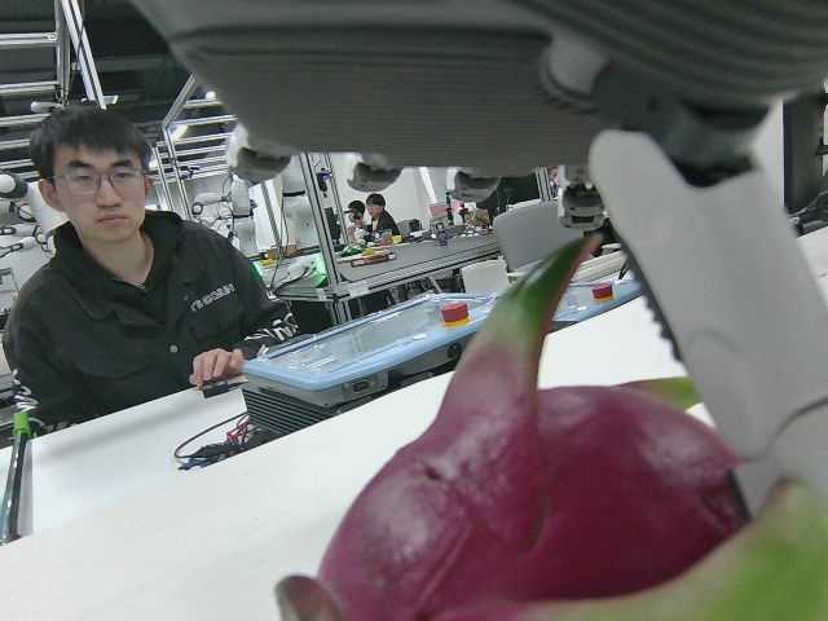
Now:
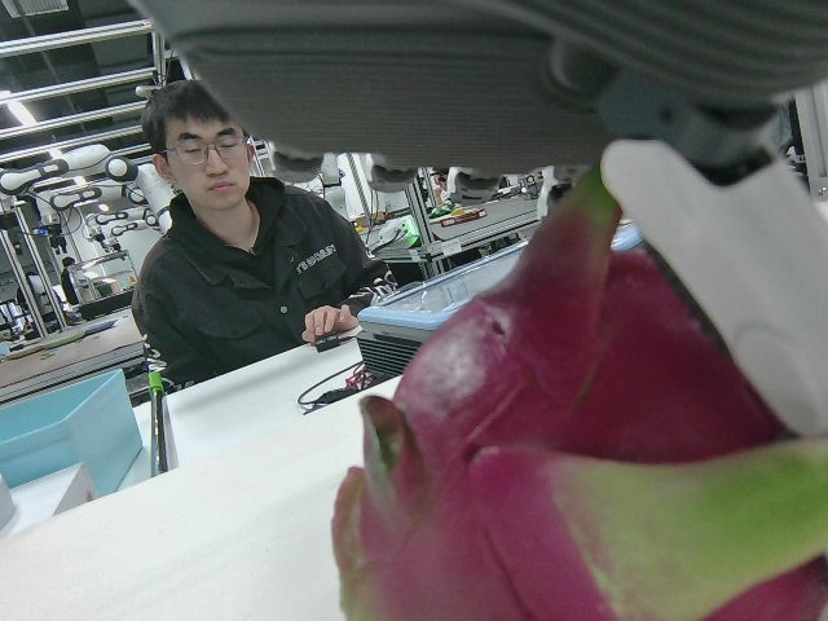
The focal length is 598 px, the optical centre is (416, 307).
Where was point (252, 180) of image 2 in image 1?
[148, 213]
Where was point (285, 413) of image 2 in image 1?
[159, 467]
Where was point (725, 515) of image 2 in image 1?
out of view
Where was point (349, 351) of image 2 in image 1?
[235, 399]
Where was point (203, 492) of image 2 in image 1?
[36, 574]
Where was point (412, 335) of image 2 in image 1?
[294, 393]
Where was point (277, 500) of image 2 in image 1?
[114, 587]
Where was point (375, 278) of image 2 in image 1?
[275, 320]
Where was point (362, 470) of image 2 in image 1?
out of view
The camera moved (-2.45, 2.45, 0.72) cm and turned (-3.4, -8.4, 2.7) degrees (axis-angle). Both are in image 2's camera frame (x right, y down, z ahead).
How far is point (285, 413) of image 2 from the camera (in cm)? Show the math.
Match in image 1: (159, 467)
Lens distortion: small
Without the rotation = (159, 467) rotated by (3.4, 8.4, -2.7) degrees = (267, 432)
Disparity in y = 432 - 413 = 19 px
Pixels from centre = 432 - 307 = 125 px
Depth = (focal length * move down - pixels from centre * move ahead) / disparity = (598 * 2.45 - 125 * 0.72) / 19 = (1465.1 - 90) / 19 = 1375.1 / 19 = 72.4 cm
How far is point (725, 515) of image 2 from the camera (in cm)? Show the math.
Match in image 1: out of view, so can't triangulate
Depth by eye ≈ 7.3 cm
